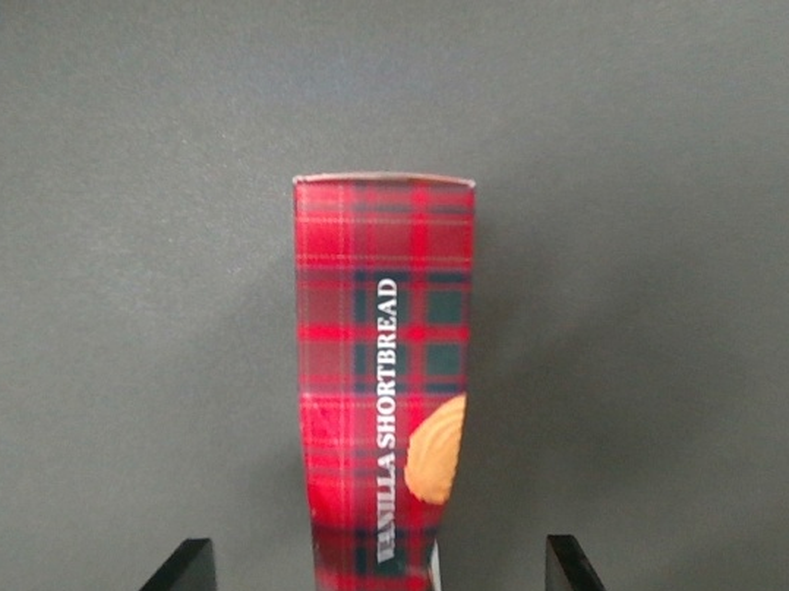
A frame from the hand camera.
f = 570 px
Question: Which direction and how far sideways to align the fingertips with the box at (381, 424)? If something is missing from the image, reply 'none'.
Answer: In the left-right direction, the box at (381, 424) is displaced from the claw by 0.1 inches right.

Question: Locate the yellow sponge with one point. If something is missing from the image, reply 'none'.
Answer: none

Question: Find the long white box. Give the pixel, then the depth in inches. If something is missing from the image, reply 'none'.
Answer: none

